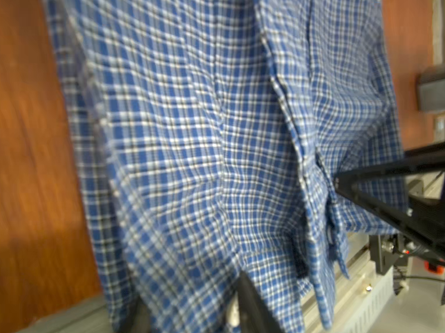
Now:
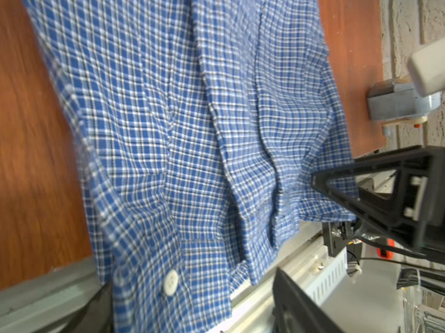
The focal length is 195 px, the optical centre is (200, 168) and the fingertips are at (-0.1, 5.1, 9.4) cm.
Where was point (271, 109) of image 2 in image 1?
[324, 95]
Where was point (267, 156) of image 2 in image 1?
[316, 157]
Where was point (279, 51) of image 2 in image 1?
[334, 18]
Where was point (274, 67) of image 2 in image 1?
[328, 38]
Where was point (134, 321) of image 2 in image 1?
out of view
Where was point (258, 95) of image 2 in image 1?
[311, 74]
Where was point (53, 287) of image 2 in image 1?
out of view
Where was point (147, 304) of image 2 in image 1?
out of view
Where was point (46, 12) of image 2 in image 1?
out of view
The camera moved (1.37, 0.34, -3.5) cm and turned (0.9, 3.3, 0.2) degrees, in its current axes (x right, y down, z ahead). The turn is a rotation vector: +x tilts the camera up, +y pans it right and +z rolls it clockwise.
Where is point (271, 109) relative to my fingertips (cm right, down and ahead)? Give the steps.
Same point in image 1: (324, 95)
Lens distortion: small
With the camera's turn undone = (324, 95) rotated by (-0.9, -3.3, -0.2) degrees = (308, 100)
Shift in x = 308 − 271 = 37 px
Pixels from centre = 308 − 200 = 108 px
Depth = (focal length × move right − pixels from centre × move ahead) / shift = (195 × 1.37 − 108 × (-3.5)) / 37 = (267.15 − (-378)) / 37 = 645.15 / 37 = 17.4 cm
Right of the camera ≈ 6.3 cm
Down from the camera ≈ -4.9 cm
Offset = (right, down, depth) − fingertips = (6.3, -4.9, 17.4) − (-0.1, 5.1, 9.4) = (6.4, -10.0, 8.0) cm
Between the fingers? no
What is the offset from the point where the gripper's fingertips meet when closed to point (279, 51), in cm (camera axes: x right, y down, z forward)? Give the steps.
Same point in image 1: (334, 18)
Lens distortion: small
With the camera's turn undone = (334, 18) rotated by (-0.9, -3.3, -0.2) degrees = (316, 28)
Shift in x = 316 − 279 = 37 px
Pixels from centre = 316 − 200 = 116 px
Depth = (focal length × move right − pixels from centre × move ahead) / shift = (195 × 1.37 − 116 × (-3.5)) / 37 = (267.15 − (-406)) / 37 = 673.15 / 37 = 18.2 cm
Right of the camera ≈ 7.4 cm
Down from the camera ≈ -10.3 cm
Offset = (right, down, depth) − fingertips = (7.4, -10.3, 18.2) − (-0.1, 5.1, 9.4) = (7.5, -15.4, 8.8) cm
Between the fingers? no
